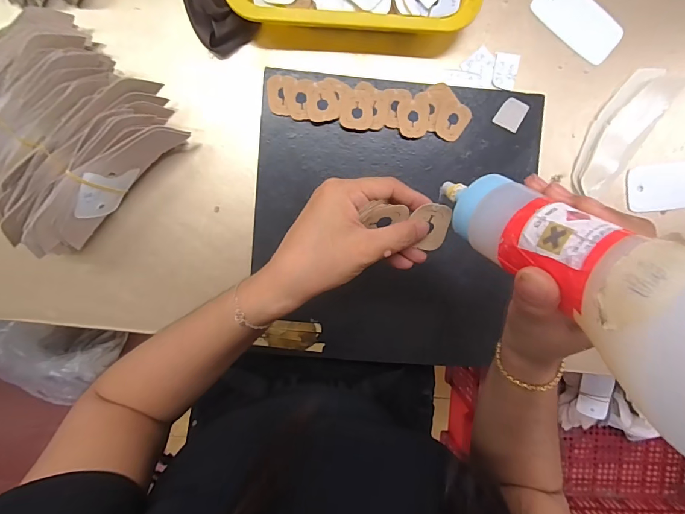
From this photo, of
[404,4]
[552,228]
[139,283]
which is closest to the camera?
[552,228]

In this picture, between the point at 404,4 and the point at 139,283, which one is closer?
the point at 404,4

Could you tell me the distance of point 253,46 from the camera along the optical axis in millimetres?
396

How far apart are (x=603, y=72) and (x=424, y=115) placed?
215 mm

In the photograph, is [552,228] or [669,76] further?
[669,76]

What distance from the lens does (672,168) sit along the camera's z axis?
411mm

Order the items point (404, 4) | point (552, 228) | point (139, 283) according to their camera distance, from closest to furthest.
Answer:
point (552, 228) < point (404, 4) < point (139, 283)

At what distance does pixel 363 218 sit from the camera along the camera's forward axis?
0.247 meters

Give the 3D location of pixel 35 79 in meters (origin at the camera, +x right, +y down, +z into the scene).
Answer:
(-0.273, -0.158, 0.323)

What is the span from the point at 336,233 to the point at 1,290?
423 mm

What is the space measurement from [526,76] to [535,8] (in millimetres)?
72

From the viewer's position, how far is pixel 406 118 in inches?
14.97

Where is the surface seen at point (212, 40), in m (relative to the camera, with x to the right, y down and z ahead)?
(-0.136, -0.227, 0.379)

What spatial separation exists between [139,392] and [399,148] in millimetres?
328

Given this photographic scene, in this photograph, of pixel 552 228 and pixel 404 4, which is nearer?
pixel 552 228

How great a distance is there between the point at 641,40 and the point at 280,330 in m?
0.516

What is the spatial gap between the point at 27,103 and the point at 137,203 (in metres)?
0.124

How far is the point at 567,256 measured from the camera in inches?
6.30

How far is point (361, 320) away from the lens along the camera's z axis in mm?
412

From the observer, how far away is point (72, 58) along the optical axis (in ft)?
1.098

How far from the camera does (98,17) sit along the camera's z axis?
38.4cm

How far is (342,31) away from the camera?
396 mm

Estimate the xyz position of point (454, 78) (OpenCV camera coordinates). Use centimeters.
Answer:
(12.4, -19.8, 40.1)
